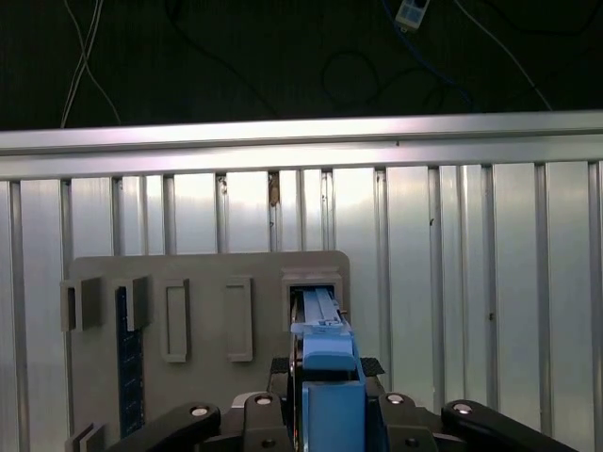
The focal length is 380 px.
Q1. I need to know which of the surface at (260, 261) and the disk near (325, 349) is farther from the camera.
A1. surface at (260, 261)

Q2. the depth at the surface at (374, 59)? Give it in centimeters. Digits only.
A2. 108.7

Q3. So how far away from us is the surface at (119, 68) in this picture? Give it in centimeters. Digits only.
A3. 111.1

Q4. Figure out whether the surface at (563, 47) or the surface at (563, 169) is nearer the camera.
A4. surface at (563, 169)

Q5. The surface at (480, 77) — depth? Give it in centimeters. Digits only.
A5. 107.6

Q6. please estimate depth for the surface at (55, 33)
Give it in centimeters. Digits only.
A6. 112.0

Q7. How far do you reckon the disk near (325, 349) is from the surface at (480, 77)? Give it in centimeters. Digits only.
A7. 118.2

